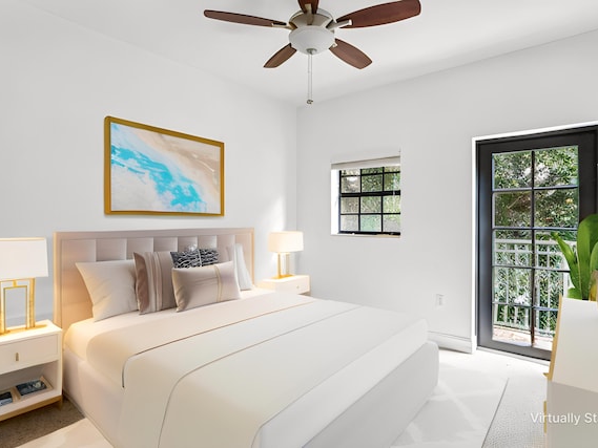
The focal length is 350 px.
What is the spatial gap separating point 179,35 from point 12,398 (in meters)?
2.80

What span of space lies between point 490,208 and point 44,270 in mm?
3603

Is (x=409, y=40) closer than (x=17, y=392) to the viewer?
No

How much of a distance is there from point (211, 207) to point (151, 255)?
39.8 inches

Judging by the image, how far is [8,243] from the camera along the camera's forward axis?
2.15 meters

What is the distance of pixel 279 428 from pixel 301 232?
3.02 m

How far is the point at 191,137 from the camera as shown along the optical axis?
3436mm

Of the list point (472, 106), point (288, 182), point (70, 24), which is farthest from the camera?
point (288, 182)

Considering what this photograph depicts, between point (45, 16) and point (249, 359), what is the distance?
9.24ft

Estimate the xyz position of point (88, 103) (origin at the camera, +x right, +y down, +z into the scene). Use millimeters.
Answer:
(-1648, -950, 2791)

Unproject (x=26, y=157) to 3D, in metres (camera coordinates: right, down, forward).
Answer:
(-1.90, -0.46, 2.50)

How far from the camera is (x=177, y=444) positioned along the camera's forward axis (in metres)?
1.39

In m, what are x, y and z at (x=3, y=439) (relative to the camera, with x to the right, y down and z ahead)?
(-1.67, 1.22, 2.03)

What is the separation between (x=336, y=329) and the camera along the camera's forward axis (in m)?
2.09

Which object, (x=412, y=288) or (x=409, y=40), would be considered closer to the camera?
(x=409, y=40)

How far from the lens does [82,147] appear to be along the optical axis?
9.05ft

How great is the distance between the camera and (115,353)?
6.30ft

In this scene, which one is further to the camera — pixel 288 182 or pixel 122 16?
pixel 288 182

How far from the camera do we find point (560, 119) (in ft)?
9.01

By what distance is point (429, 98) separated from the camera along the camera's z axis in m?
3.45

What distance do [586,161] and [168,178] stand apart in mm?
3602

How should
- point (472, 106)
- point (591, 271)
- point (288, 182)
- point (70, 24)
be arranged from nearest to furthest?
point (591, 271) < point (70, 24) < point (472, 106) < point (288, 182)

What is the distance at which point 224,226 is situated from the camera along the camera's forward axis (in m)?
3.76
